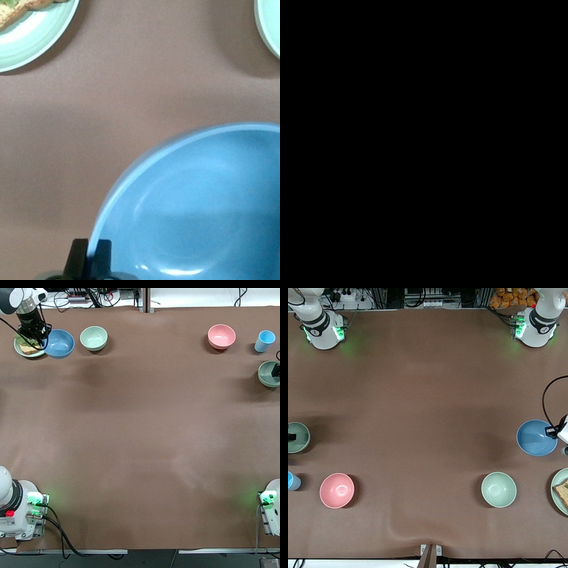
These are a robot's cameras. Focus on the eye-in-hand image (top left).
Find the distance between the spot at (219, 119) and the camera.
Answer: 35.3 cm
Could you estimate how far the spot at (253, 114) is from the camera?
Answer: 35.3 cm
I want to know how far the blue bowl at (246, 227) is from the camera.
Answer: 20.1 cm
